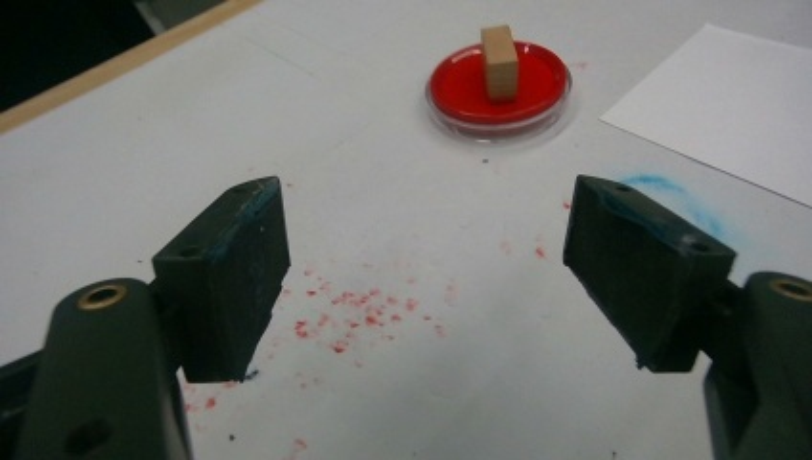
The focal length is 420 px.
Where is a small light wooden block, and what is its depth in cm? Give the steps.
Location: (496, 39)
Edges: (497, 28), (505, 100)
Size in the image = sqrt((505 - 497)**2 + (100 - 28)**2) = 72 px
Physical size ~ 3.8 cm
Distance = focal length * physical size / size in the image = 420 * 3.8 / 72 = 22.2 cm
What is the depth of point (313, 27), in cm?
32.9
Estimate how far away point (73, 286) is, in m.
0.203
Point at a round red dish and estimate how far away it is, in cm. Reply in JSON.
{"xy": [458, 94], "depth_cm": 22.8}
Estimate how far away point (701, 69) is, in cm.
22.9
